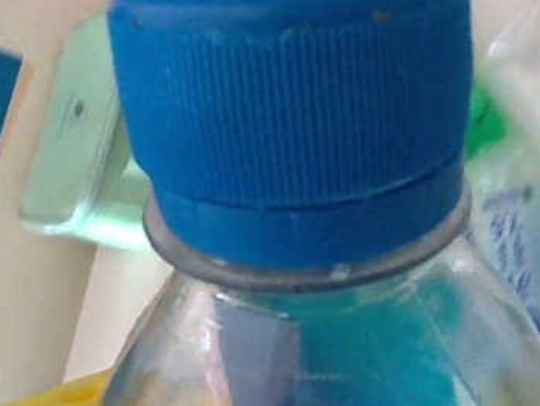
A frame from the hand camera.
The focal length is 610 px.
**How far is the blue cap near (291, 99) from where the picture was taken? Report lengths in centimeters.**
Estimated at 5.8 cm.

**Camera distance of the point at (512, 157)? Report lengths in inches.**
I'd say 10.8 in.

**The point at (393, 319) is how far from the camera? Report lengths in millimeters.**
I'd estimate 66 mm.

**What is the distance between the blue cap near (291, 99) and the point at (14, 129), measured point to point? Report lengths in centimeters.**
Somewhere around 77.4 cm.

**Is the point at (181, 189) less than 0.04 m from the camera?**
no

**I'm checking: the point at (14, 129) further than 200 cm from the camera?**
no

